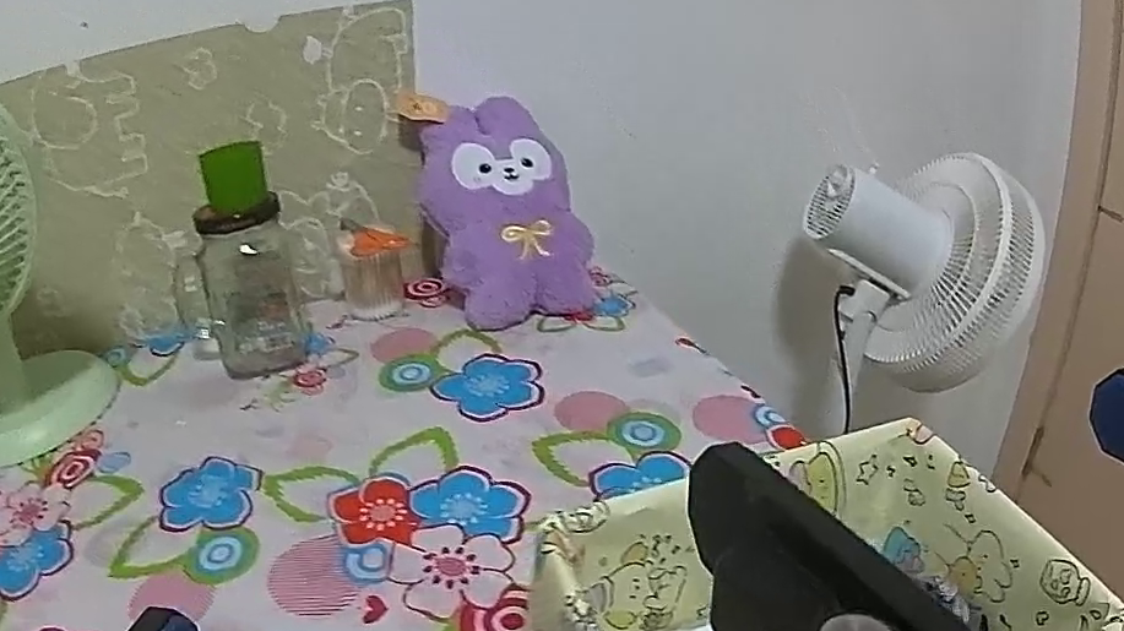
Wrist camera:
For the green cap at pixel (231,172) to come late in a sideways sweep across the picture, which side should the sweep start on, left or right?
right

If the green cap at pixel (231,172) and the purple plush bunny were both pushed leftward across the camera's view, which of the green cap at pixel (231,172) or the purple plush bunny would be in the lead?
the green cap

